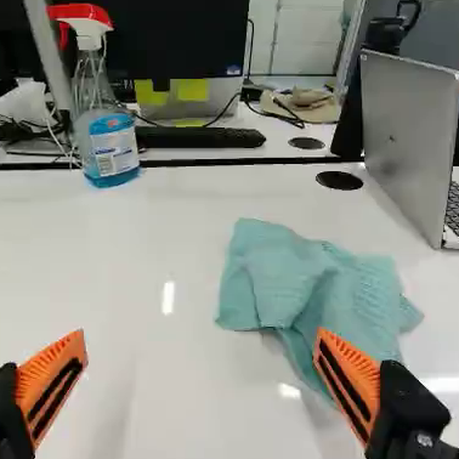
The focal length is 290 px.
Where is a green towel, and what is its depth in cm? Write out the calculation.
Position in the image: (313, 288)
Edges: (219, 287), (398, 340)
Size in the image = √((398 − 219)² + (340 − 287)²) = 187 px
True size ≈ 17.1 cm
Distance = focal length × true size / size in the image = 290 × 17.1 / 187 = 26.5 cm
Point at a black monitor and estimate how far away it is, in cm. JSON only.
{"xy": [175, 34], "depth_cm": 61.5}
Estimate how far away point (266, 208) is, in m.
0.493
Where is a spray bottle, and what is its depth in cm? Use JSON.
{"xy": [111, 151], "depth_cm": 52.3}
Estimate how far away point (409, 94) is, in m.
0.369
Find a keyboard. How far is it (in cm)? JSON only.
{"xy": [200, 137], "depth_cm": 70.1}
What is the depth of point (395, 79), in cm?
39.7
